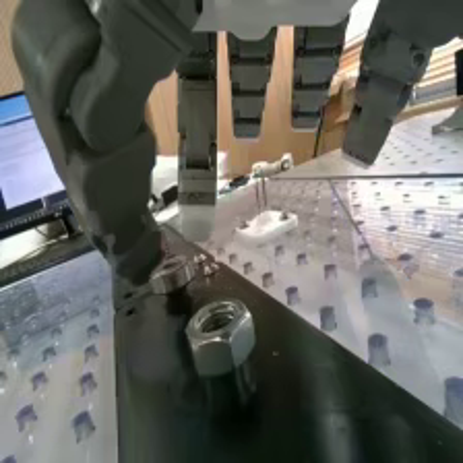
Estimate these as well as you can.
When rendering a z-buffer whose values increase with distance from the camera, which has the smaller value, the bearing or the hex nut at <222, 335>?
The hex nut.
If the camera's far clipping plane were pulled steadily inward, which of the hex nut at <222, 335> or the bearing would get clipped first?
The bearing.
